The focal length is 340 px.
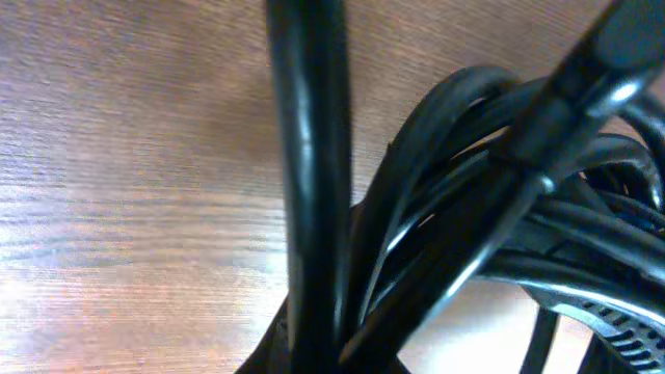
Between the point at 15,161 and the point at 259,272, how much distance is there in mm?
102

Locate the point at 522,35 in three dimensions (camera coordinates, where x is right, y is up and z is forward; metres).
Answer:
(0.083, 0.068, 0.148)

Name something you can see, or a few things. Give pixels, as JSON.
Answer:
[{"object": "cables", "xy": [469, 208]}]

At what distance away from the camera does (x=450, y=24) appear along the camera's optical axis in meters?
0.137

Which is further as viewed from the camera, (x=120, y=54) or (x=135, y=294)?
(x=135, y=294)

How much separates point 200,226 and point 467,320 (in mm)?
187

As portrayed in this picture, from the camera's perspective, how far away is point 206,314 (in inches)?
6.59

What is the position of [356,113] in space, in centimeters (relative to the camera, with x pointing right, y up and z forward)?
(1.0, 3.1, 14.3)

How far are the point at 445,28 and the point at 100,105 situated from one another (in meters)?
0.134

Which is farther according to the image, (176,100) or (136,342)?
(136,342)

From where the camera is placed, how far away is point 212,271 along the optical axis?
6.20 inches

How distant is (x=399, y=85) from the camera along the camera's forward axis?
0.143 meters

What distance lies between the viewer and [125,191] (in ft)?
0.429

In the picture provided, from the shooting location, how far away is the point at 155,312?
158 millimetres

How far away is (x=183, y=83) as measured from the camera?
12.0cm

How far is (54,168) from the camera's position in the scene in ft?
0.395

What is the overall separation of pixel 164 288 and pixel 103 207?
47 millimetres

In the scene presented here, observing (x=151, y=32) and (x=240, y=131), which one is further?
(x=240, y=131)
